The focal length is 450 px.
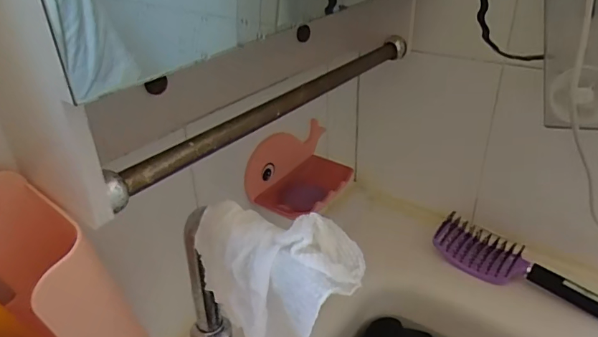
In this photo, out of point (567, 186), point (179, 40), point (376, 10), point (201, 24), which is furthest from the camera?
point (179, 40)

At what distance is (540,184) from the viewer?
607 millimetres

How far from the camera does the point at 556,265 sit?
0.61 m

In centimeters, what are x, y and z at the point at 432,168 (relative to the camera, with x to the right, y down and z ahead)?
(23.2, -0.1, 77.9)

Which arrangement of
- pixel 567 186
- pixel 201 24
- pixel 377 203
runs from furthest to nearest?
pixel 201 24 → pixel 377 203 → pixel 567 186

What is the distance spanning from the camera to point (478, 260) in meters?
0.61

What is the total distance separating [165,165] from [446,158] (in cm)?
56.0

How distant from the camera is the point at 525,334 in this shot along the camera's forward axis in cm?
55.3

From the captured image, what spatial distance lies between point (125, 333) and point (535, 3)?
0.49 m

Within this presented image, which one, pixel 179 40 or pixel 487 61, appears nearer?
pixel 487 61

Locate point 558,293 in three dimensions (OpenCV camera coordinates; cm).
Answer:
(32.8, 15.8, 56.8)

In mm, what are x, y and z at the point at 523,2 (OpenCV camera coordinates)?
(221, -164, 442)

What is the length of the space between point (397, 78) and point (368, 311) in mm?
325

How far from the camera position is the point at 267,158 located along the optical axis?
1.857ft

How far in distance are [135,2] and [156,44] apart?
0.11m

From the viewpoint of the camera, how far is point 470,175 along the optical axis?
0.77 meters

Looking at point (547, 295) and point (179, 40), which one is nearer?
point (547, 295)

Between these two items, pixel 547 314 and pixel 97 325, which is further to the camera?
pixel 547 314

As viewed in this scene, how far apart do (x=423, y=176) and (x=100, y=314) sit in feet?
1.96

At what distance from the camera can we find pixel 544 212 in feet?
2.02

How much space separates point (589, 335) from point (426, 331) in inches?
7.42

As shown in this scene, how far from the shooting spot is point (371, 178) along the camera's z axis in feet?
2.63

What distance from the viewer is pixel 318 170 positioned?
0.60 m
